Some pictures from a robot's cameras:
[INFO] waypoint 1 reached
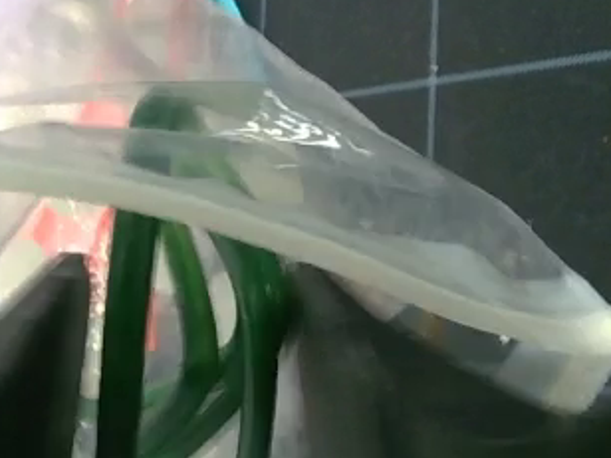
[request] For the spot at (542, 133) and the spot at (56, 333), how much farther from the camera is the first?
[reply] 178mm farther.
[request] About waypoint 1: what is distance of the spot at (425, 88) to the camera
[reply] It's roughly 318mm from the lens.
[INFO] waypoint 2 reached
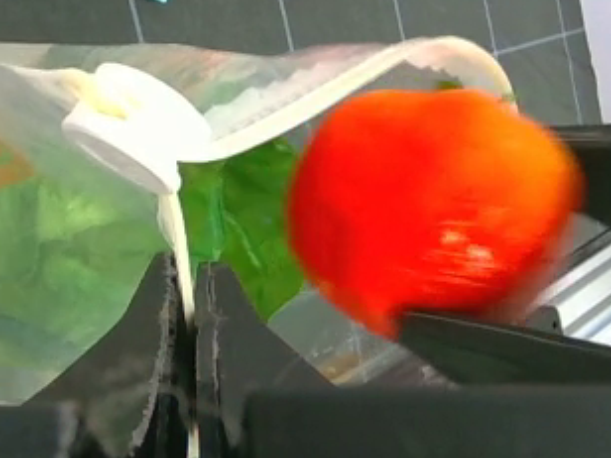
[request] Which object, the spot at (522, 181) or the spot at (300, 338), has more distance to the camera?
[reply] The spot at (300, 338) is the farther one.
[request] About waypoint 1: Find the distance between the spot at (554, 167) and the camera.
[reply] Roughly 277mm from the viewpoint.
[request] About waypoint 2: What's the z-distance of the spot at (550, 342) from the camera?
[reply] Approximately 178mm.
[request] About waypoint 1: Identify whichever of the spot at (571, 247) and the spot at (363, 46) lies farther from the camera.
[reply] That's the spot at (363, 46).
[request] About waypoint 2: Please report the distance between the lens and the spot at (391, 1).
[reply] Estimated at 531mm.
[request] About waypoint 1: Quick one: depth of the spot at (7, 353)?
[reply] Its depth is about 91mm.
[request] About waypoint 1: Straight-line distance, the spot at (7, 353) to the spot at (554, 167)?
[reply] Straight line: 224mm.
